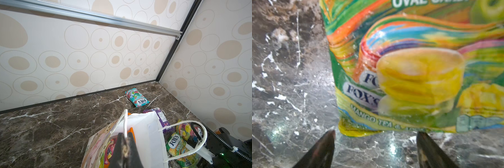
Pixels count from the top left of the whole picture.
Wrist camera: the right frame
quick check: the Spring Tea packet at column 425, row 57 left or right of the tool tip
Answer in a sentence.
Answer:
To bring the tool in line with the Spring Tea packet at column 425, row 57, nudge it right.
